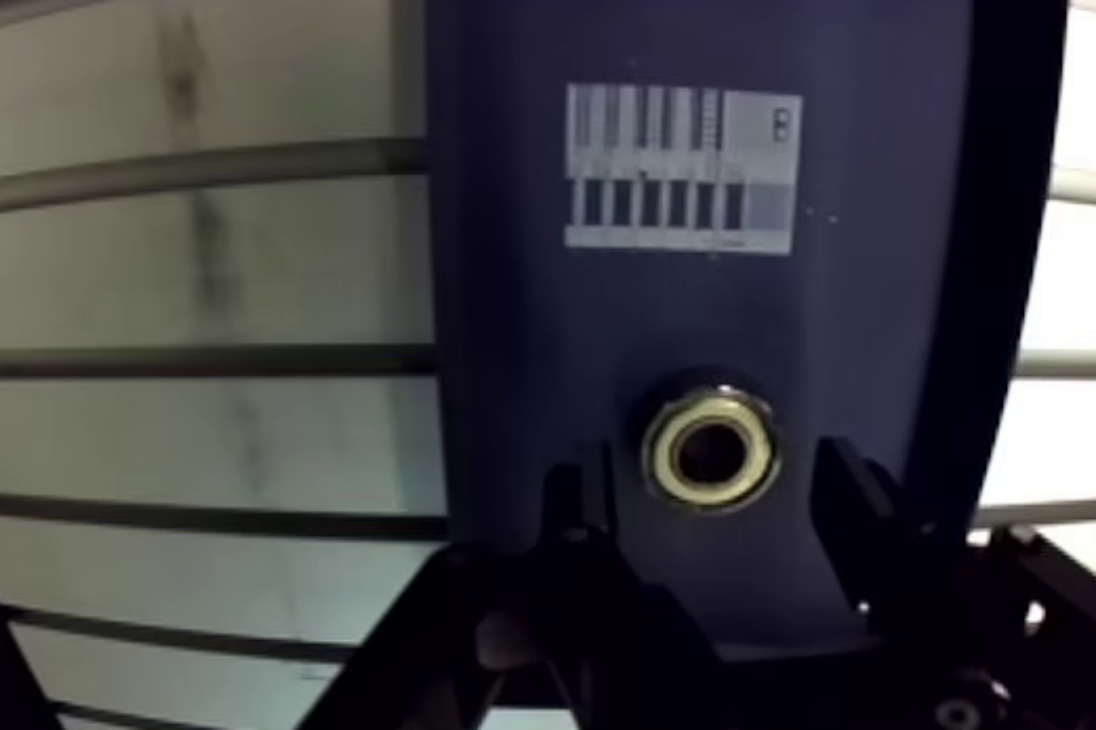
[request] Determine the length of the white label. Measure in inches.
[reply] roughly 2.0 inches
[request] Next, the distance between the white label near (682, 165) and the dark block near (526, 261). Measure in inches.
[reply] roughly 1.6 inches
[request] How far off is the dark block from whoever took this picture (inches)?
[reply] roughly 6.9 inches
